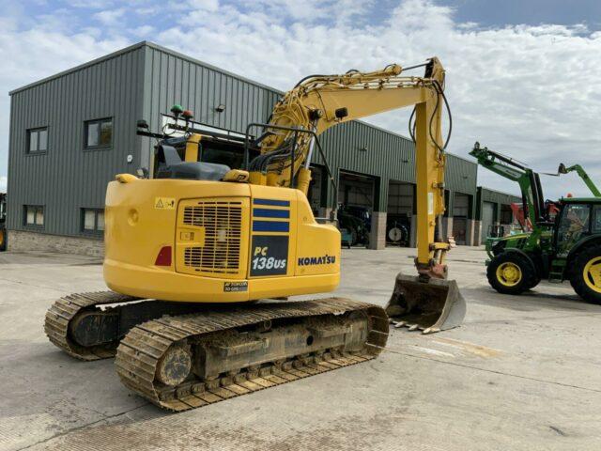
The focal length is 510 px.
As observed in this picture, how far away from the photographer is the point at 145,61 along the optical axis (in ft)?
50.6

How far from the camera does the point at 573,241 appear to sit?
38.3 feet

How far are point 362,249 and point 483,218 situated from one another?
22.5 meters

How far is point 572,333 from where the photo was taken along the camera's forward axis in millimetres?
8039

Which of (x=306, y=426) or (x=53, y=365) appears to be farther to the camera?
(x=53, y=365)

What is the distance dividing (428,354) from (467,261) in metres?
18.0

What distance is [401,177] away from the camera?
31375mm

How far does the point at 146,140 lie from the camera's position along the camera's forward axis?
51.9 ft

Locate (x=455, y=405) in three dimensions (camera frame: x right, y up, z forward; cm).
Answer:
(141, -164, 464)

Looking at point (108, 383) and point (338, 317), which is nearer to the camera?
point (108, 383)

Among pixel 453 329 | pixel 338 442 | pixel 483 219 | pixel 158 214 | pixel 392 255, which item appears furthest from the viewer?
pixel 483 219

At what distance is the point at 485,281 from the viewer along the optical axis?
14.9 metres

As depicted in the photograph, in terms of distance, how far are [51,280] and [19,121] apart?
12656 mm

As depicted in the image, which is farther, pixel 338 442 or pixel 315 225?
pixel 315 225

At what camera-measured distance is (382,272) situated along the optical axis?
54.1 ft

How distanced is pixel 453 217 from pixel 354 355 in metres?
37.7

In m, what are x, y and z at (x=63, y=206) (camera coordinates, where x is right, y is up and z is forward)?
(-8.67, 0.70, 18.64)

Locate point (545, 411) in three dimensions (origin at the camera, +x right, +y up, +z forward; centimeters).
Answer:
(220, -167, 459)

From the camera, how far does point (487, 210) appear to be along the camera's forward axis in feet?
157

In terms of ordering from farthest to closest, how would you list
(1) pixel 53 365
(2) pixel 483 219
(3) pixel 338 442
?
(2) pixel 483 219 → (1) pixel 53 365 → (3) pixel 338 442

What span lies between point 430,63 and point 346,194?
88.3ft

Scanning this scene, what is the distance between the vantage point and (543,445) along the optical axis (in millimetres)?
3834

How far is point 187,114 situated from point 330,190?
20.3m
